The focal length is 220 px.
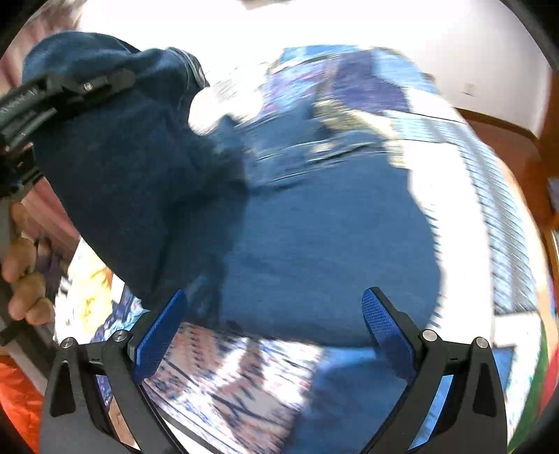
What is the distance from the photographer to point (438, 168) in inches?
8.72

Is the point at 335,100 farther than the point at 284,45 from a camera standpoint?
No

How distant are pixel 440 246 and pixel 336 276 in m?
0.117

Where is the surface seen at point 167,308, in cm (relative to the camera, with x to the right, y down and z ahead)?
(-4.9, 3.6, 8.7)

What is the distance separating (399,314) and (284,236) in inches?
5.85

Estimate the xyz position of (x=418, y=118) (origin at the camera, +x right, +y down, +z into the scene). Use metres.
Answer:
(0.295, -0.226, 0.318)

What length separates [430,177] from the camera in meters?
0.220

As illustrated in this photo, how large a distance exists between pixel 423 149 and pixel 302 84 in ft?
1.051

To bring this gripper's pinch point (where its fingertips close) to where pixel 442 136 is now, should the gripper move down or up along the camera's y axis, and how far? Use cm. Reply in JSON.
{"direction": "up", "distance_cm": 19.9}

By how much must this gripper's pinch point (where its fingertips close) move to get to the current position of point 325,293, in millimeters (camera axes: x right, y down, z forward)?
(44, 17, 46)

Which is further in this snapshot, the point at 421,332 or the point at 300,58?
the point at 300,58

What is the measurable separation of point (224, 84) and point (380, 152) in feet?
1.628

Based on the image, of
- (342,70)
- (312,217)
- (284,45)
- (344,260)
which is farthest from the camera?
(284,45)

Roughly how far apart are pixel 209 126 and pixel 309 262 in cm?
49.4

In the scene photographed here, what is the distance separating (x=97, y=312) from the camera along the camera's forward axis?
332mm

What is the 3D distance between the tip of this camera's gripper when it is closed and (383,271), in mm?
106

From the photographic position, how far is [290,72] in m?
0.468

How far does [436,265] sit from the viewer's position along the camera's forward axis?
0.524 ft

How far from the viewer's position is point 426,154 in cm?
24.1

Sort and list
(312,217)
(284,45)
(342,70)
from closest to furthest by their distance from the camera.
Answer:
(312,217) → (342,70) → (284,45)

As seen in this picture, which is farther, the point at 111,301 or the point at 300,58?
the point at 300,58

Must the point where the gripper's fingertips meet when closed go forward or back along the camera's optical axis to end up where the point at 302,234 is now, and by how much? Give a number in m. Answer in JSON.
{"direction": "forward", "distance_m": 0.084}

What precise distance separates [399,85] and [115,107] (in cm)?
59.6

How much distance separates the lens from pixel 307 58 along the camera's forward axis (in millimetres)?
465

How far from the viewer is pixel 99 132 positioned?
12.8cm

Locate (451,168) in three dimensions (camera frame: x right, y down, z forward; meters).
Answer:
(0.248, -0.086, 0.213)

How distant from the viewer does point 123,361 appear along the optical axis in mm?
50
